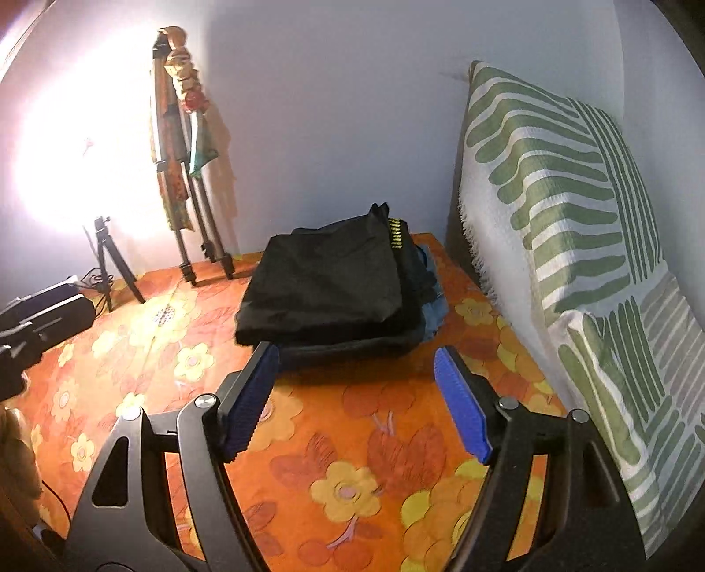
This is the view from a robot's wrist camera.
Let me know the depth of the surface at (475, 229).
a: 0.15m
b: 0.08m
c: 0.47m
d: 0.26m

c

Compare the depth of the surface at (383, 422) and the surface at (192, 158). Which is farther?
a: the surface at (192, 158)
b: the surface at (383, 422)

a

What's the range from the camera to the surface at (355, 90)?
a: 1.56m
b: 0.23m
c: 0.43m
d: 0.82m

c

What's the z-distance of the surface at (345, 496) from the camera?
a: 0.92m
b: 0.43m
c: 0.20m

c

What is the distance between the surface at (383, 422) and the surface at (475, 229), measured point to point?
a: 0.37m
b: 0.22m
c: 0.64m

a

